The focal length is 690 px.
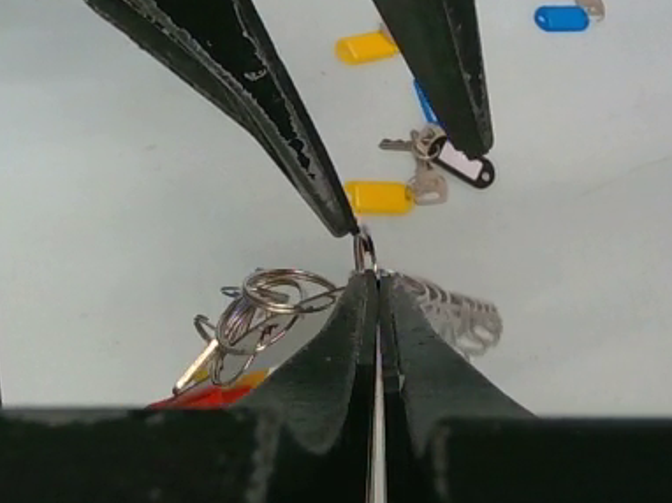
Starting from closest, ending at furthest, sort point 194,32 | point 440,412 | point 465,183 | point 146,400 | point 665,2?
point 440,412, point 194,32, point 146,400, point 465,183, point 665,2

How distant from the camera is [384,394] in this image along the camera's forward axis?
8.6 centimetres

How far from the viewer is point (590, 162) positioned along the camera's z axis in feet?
1.565

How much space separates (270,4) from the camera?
1.543ft

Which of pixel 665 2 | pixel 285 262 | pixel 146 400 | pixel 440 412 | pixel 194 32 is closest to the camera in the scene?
pixel 440 412

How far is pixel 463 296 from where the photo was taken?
1.384ft

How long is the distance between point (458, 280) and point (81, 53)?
273mm

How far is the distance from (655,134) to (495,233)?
166 mm

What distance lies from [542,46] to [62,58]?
337 millimetres

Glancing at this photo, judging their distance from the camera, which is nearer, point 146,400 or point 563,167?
point 146,400

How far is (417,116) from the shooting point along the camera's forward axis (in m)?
0.462

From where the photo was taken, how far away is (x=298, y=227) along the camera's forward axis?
0.418 meters

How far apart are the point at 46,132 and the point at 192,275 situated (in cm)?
12.2

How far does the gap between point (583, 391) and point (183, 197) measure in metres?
0.267

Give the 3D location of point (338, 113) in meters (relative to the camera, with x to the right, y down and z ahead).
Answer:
(0.002, -0.091, 0.451)

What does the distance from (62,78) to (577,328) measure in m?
0.355

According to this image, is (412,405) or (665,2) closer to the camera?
(412,405)

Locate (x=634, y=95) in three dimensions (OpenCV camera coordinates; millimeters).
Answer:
(229, -119, 507)

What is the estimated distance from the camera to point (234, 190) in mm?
419

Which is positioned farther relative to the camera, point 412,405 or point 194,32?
point 194,32

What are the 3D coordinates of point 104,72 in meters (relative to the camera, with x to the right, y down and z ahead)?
(-0.143, -0.111, 0.429)

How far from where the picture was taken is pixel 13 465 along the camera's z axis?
0.114ft

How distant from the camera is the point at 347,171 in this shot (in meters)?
0.438
